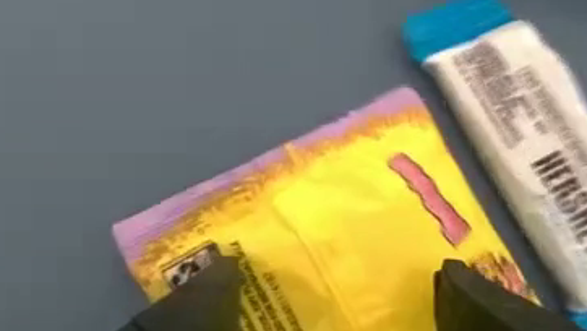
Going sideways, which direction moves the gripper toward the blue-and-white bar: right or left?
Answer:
right
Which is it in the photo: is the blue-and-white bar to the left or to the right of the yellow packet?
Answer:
right
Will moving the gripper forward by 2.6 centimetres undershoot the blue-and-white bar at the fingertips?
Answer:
no
